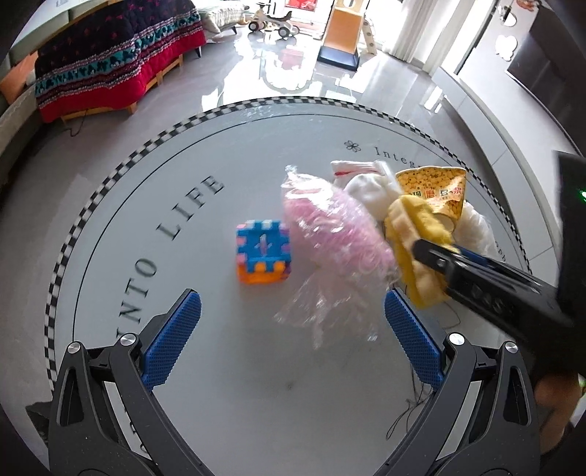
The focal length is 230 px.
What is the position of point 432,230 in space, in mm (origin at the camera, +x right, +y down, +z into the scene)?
(111, -3, 157)

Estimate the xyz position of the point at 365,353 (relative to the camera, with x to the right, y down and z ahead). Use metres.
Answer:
(0.062, 0.103, 0.169)

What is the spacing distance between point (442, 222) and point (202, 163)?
10.53 inches

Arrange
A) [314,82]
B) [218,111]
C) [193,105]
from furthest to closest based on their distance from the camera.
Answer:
[314,82] > [193,105] > [218,111]

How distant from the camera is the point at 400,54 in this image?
2.063 meters

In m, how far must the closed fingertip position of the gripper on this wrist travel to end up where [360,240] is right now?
0.058

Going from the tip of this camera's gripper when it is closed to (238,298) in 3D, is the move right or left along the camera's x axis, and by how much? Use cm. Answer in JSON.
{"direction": "left", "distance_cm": 4.4}

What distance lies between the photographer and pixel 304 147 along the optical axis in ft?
0.870

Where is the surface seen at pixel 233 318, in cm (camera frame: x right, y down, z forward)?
(-4.7, 6.6, 16.5)

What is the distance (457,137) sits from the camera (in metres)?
1.397

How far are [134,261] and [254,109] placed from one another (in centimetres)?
25.2

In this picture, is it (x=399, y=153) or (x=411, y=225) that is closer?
(x=411, y=225)

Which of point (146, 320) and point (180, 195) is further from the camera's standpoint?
point (180, 195)

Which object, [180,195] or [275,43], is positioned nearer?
[180,195]

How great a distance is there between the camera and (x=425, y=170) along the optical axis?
24.0 cm

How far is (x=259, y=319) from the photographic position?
16.8 centimetres

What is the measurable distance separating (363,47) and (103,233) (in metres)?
3.077

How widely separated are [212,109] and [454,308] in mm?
407

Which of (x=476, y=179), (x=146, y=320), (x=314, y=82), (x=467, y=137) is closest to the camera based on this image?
(x=146, y=320)

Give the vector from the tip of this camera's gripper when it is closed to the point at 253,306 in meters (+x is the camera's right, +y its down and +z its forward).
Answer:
(-0.032, 0.023, 0.042)

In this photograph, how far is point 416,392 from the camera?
155 millimetres

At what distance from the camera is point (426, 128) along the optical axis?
126.8cm

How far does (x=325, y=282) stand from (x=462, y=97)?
75.84 inches

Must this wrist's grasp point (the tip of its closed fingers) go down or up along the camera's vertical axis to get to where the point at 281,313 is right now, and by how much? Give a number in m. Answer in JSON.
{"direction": "down", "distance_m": 0.029}

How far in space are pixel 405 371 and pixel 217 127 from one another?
34.9 cm

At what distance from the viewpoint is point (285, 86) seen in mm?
1122

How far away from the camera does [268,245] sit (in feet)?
0.517
